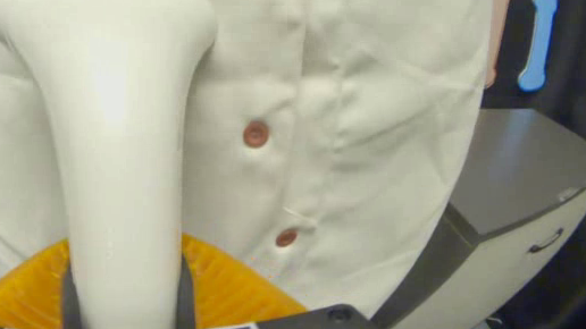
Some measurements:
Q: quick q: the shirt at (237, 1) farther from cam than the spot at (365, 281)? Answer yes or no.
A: No.
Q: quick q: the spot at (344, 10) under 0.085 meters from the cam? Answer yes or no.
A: No.
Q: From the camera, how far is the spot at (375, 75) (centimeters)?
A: Its depth is about 21.7 centimeters.
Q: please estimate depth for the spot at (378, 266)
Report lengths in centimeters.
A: The spot at (378, 266) sits about 29.0 centimeters away.
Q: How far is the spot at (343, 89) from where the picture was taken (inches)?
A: Somewhere near 8.5 inches.
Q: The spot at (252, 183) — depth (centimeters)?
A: Looks like 21.9 centimeters.
